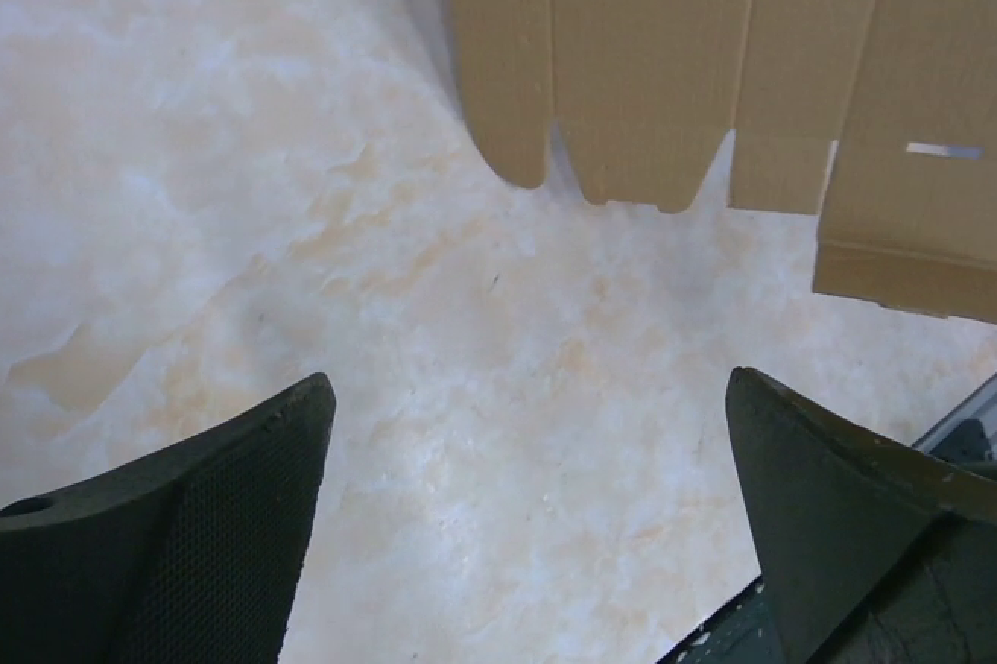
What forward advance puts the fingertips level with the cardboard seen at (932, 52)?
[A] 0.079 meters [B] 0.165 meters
[B]
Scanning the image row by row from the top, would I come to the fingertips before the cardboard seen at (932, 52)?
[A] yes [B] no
[B]
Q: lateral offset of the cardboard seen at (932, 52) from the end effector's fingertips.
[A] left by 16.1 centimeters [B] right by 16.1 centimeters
[B]
